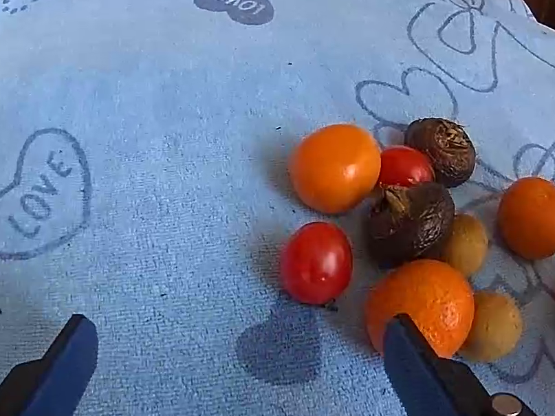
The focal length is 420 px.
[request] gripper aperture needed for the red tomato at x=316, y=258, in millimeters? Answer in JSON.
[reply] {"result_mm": 26}
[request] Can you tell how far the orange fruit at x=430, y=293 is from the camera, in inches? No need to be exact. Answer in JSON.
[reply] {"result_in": 5}
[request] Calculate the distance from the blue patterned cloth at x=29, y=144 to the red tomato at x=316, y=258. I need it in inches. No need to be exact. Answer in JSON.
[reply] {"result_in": 6}
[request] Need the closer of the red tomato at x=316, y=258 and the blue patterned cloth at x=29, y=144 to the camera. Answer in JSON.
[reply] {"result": "red tomato"}
